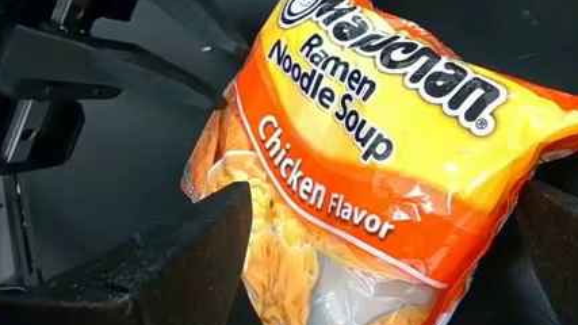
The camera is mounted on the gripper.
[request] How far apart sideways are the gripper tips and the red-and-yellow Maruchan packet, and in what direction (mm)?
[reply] 2 mm to the left
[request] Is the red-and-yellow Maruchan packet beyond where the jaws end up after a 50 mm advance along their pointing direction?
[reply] No
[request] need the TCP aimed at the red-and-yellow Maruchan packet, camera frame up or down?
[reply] Up
